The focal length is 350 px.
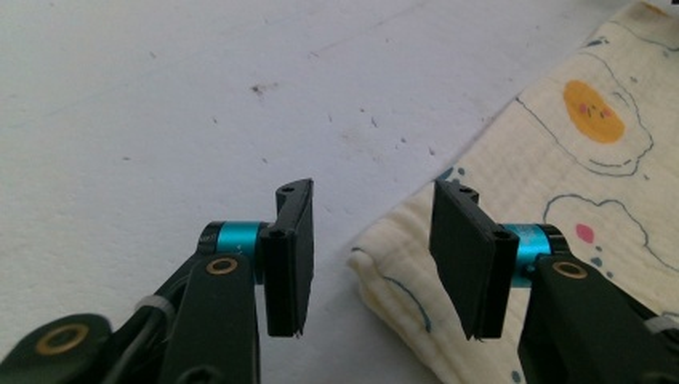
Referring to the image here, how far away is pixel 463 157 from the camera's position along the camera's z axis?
16.3 centimetres

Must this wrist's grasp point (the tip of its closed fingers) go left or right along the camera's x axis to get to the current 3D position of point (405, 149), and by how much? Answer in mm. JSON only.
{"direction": "right", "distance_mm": 21}

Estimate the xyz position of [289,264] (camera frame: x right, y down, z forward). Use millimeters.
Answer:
(-10, 15, 72)

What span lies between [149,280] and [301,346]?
5.4cm

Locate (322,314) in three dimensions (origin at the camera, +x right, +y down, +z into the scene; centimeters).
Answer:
(-0.5, 4.1, 11.4)

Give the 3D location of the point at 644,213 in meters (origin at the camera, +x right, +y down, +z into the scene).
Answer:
(0.141, 0.010, 0.158)

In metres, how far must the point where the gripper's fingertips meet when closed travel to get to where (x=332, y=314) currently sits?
0.036

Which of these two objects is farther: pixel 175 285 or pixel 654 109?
pixel 654 109

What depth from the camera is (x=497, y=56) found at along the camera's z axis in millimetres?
217

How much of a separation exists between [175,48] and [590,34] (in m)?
0.275

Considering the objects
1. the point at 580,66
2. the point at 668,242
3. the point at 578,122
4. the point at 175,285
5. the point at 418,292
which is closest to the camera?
the point at 175,285

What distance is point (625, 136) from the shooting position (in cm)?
18.7

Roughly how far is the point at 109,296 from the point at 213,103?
9.3 centimetres

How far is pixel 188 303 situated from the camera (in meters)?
0.058

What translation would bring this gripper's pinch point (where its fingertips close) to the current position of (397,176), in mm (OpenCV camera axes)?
(15, -13, 39)

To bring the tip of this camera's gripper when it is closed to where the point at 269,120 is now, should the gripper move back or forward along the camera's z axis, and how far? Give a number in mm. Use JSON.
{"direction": "forward", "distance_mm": 48}

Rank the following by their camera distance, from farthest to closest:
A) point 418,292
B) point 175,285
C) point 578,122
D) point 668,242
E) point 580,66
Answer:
point 580,66 → point 578,122 → point 668,242 → point 418,292 → point 175,285

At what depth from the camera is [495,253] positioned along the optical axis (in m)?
0.069

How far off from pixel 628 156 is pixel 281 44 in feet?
0.638

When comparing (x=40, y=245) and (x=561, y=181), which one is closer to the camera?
(x=40, y=245)

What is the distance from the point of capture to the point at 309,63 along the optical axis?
0.187m

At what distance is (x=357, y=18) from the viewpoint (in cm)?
21.8

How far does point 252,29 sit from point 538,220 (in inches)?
7.00

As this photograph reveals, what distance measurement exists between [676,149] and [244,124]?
0.228 m

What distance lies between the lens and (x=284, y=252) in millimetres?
71

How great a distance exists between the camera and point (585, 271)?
6.6cm
